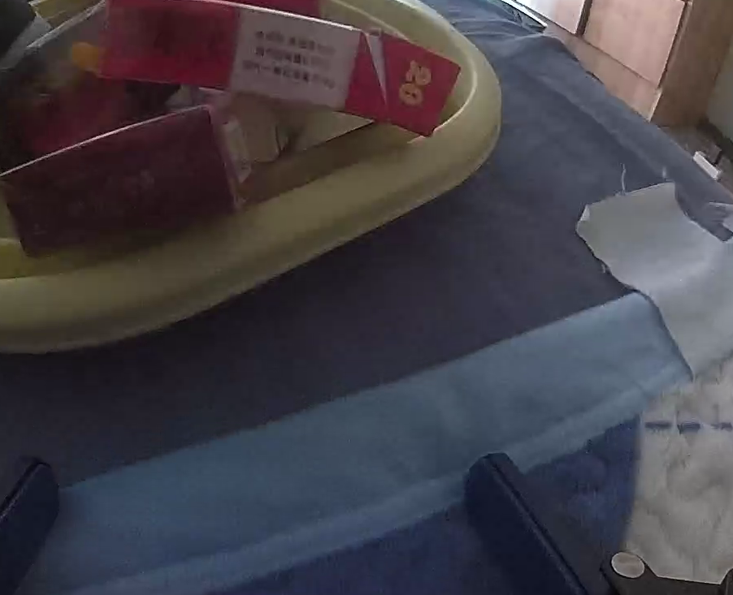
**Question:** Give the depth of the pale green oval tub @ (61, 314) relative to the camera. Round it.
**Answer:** 0.12 m.

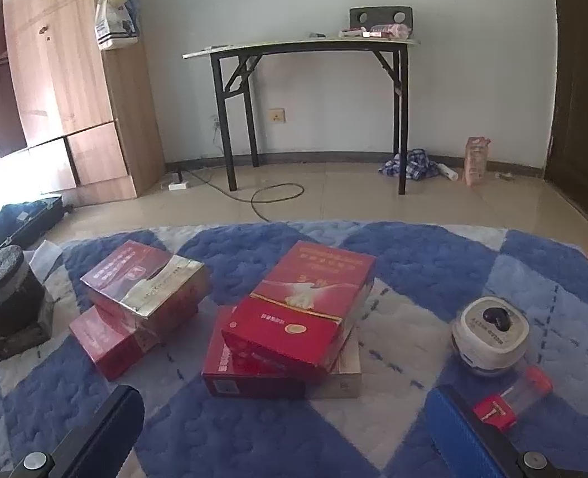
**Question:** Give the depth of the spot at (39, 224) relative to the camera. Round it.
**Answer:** 1.68 m.

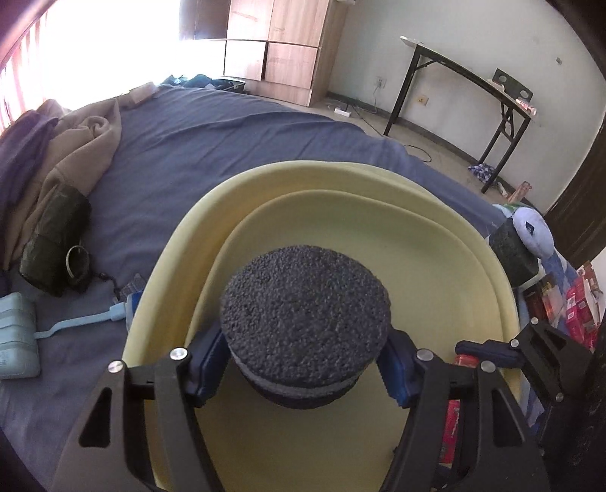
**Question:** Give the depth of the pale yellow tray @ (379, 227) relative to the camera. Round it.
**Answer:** 0.18 m.

